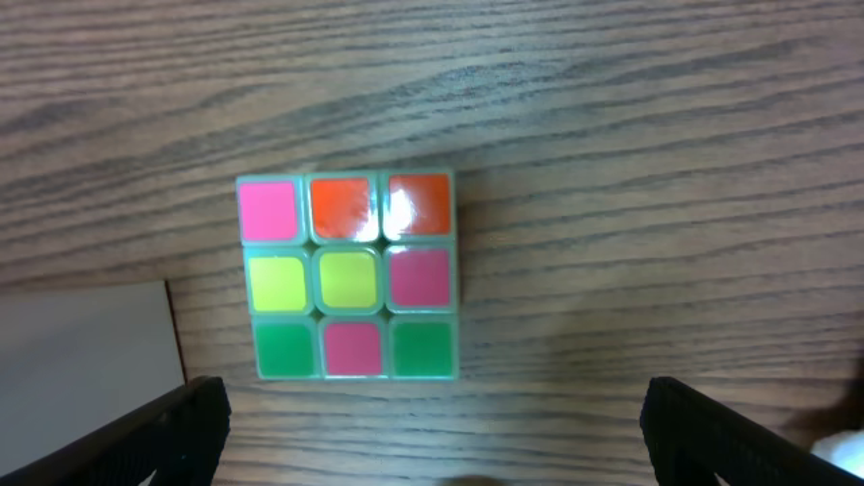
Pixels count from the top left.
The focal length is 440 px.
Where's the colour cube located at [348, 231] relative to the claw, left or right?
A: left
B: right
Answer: A: left
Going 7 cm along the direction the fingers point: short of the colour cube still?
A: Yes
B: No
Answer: B: No
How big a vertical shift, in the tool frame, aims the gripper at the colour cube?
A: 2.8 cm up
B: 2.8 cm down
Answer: A: 2.8 cm up
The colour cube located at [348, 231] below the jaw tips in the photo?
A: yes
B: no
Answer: B: no
